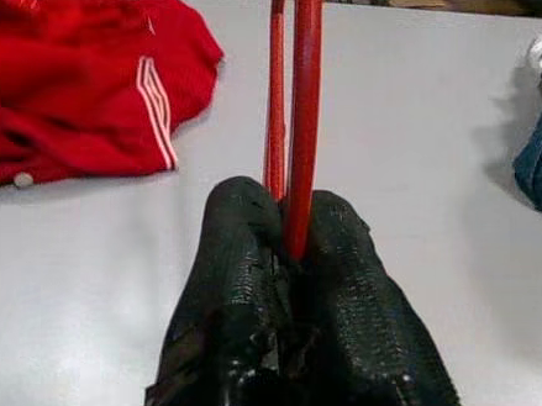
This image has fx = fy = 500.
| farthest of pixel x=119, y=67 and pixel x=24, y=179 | pixel x=119, y=67 |
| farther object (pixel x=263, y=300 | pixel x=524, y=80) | pixel x=524, y=80 |
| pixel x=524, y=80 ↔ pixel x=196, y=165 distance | 0.387 m |
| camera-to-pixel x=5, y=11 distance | 0.302 m |
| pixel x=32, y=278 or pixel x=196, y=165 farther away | pixel x=196, y=165 |
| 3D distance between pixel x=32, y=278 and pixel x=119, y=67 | 0.175 m |
